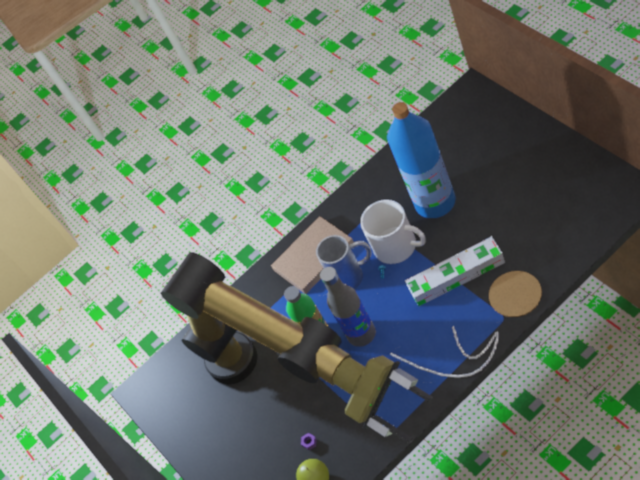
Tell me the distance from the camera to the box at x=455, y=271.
I'd say 7.3 feet.
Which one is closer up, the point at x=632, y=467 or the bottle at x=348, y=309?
The bottle at x=348, y=309 is nearer the lens.
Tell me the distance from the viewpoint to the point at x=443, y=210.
It's roughly 7.7 feet from the lens.
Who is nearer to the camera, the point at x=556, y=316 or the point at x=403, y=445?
The point at x=403, y=445 is in front.
